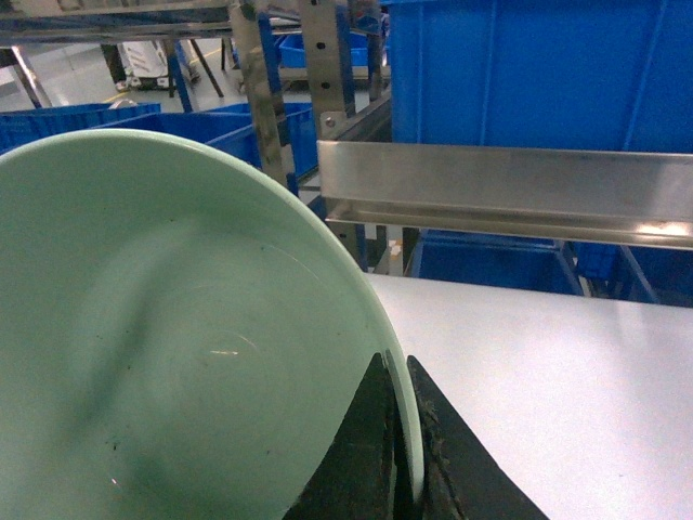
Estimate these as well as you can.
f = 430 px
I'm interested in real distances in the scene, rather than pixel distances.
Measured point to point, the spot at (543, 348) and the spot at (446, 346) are one hundred five millimetres apart.
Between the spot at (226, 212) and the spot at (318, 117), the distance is five hundred fifty-three millimetres.
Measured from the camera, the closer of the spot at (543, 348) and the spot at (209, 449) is the spot at (209, 449).
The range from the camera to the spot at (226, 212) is one hundred two millimetres.
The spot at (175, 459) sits one hundred twenty-seven millimetres from the camera.
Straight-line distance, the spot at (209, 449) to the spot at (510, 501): ninety-three millimetres.
